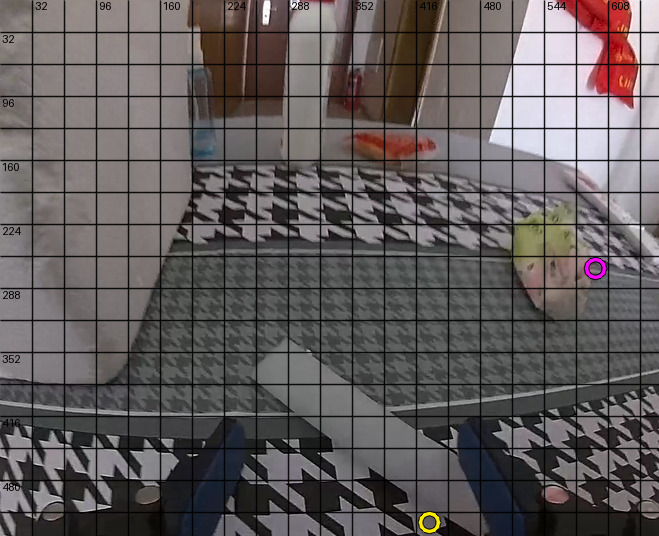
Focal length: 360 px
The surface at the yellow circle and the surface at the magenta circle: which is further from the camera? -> The surface at the magenta circle sits farther back.
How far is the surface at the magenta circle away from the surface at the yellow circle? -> approx 10.2 inches
